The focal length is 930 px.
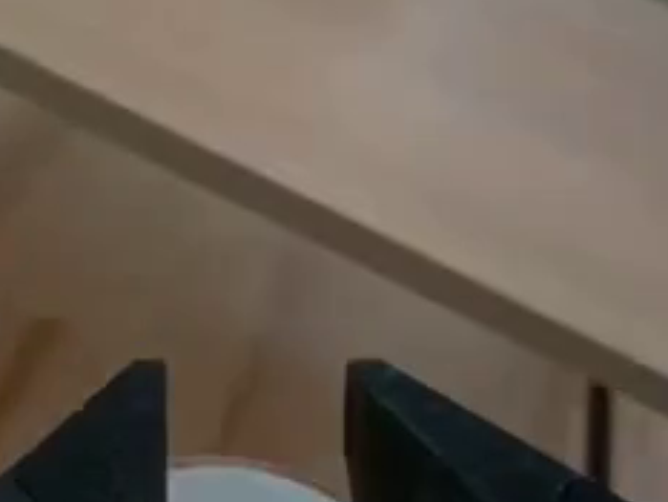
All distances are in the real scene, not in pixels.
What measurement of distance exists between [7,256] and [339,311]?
5.65 inches

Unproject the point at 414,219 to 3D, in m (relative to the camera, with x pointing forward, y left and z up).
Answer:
(0.232, -0.018, 0.008)

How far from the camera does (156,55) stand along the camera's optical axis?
23.1 centimetres

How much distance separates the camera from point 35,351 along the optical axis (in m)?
0.328

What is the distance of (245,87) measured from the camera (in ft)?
0.780

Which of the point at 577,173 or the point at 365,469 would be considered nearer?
the point at 365,469

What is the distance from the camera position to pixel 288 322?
1.281ft

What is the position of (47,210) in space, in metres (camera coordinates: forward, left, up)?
(0.372, 0.119, 0.017)

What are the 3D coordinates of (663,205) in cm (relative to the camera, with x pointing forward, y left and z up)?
(28.5, -9.3, 1.3)

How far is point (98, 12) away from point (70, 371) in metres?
0.147

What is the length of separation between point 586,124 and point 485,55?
0.037 metres

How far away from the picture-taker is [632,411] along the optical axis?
448mm

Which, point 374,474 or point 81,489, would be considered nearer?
point 81,489

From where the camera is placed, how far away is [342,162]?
0.772ft

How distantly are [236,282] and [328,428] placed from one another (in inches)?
2.88

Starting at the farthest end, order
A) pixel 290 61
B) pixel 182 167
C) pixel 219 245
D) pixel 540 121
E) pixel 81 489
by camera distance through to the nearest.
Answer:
pixel 219 245
pixel 540 121
pixel 290 61
pixel 182 167
pixel 81 489

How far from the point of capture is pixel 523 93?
0.969 ft

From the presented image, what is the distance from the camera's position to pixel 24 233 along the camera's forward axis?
0.359m

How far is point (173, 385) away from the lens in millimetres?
346

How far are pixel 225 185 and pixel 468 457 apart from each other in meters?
0.148

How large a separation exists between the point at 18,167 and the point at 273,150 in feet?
0.637

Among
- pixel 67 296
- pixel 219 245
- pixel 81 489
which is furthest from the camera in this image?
pixel 219 245

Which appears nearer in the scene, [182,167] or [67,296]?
[182,167]
